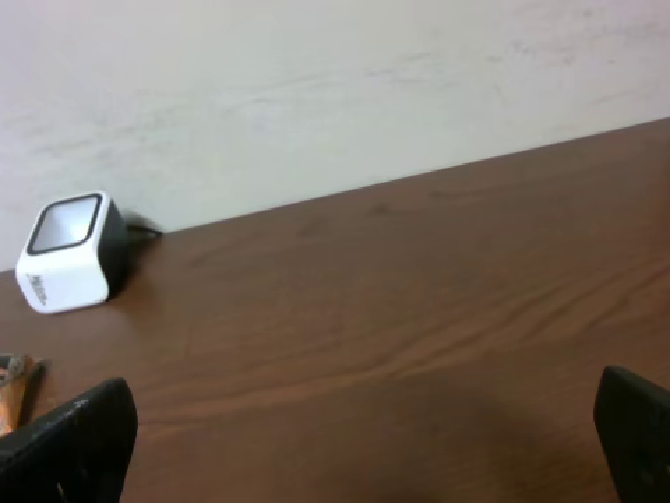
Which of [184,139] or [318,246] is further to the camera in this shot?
[184,139]

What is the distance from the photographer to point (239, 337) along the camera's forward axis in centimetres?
38.8

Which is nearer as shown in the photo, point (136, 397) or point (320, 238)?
point (136, 397)

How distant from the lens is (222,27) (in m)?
0.494

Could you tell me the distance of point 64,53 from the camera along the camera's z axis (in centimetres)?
49.6

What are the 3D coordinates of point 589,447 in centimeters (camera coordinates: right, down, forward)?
(13.9, 10.7, 23.9)

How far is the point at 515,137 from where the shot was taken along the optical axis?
575mm

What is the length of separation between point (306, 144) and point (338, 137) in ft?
0.133

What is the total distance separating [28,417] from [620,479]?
1.346ft

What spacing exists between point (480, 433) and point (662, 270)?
21.2 centimetres

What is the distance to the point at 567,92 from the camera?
551mm

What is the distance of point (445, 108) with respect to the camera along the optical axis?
0.551 meters

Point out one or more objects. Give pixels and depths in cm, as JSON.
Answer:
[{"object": "scanner", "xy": [69, 252], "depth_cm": 46.5}]

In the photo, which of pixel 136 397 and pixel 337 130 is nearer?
pixel 136 397

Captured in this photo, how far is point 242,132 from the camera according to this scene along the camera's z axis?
1.800 feet

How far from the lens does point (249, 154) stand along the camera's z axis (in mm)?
563

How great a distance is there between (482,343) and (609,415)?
0.240 m

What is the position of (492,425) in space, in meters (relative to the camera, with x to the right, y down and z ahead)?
(0.094, 0.104, 0.265)
